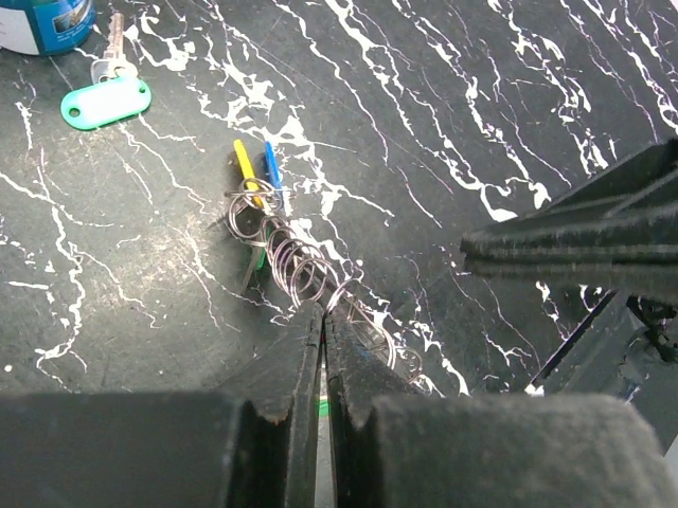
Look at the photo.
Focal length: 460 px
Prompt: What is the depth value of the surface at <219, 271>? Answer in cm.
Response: Approximately 26.4 cm.

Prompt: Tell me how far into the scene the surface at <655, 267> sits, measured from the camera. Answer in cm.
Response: 11.5 cm.

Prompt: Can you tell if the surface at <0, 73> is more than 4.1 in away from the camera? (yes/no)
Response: yes

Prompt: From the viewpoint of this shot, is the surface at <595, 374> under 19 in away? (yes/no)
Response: yes

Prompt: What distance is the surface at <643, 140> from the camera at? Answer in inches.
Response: Roughly 17.5 in.

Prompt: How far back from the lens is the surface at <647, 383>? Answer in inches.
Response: Looks like 14.8 in.

